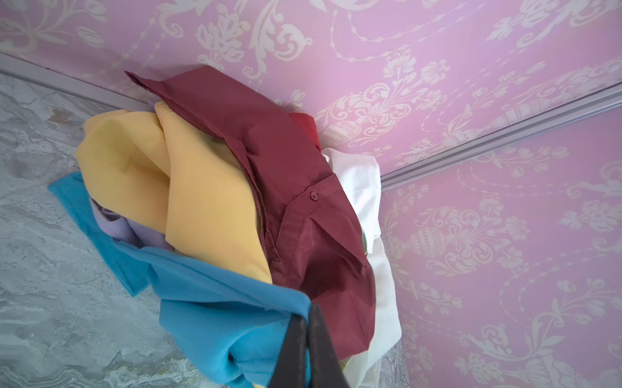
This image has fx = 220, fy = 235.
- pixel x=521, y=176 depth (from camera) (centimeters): 50.7
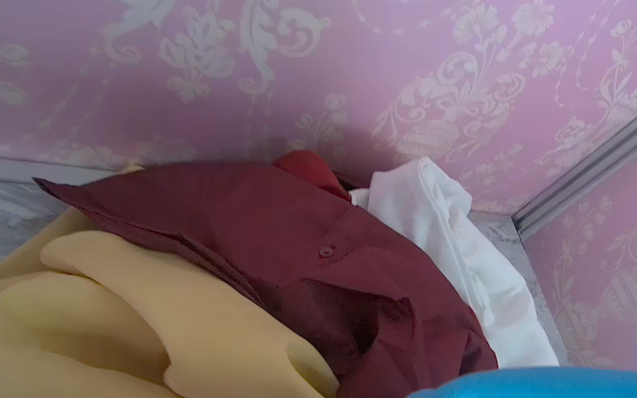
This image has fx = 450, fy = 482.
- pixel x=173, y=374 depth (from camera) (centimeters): 28.4
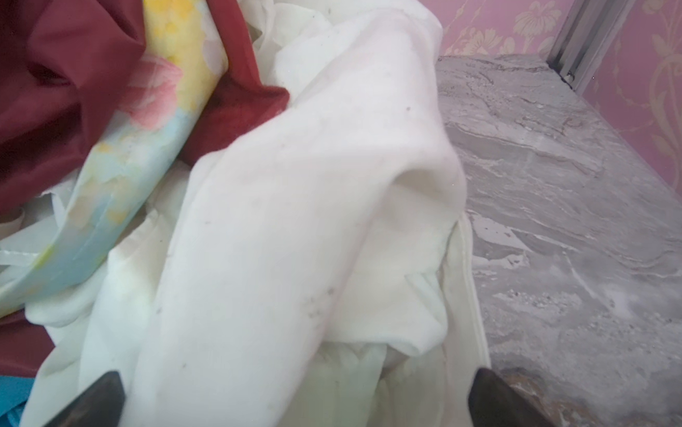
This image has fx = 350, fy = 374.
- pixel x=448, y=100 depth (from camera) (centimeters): 35.9
